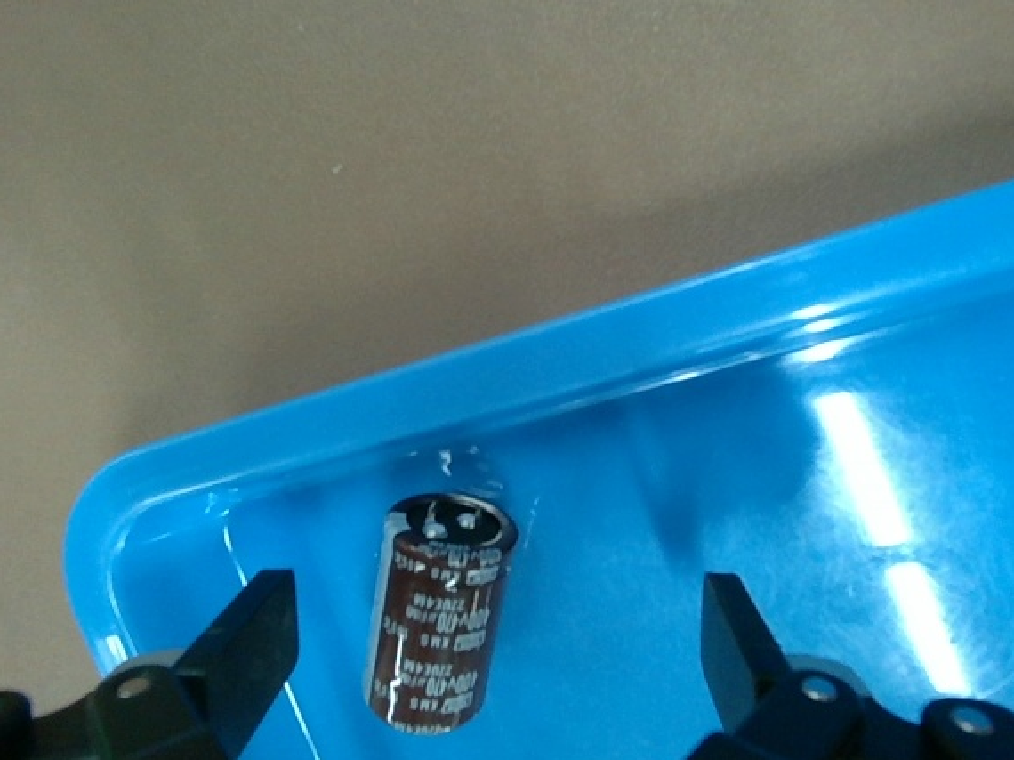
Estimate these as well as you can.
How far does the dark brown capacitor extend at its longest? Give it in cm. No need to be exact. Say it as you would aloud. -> Five centimetres.
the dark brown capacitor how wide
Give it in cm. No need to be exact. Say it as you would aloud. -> Three centimetres.
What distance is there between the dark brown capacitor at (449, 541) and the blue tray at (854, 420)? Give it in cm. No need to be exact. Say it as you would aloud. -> Nine centimetres.
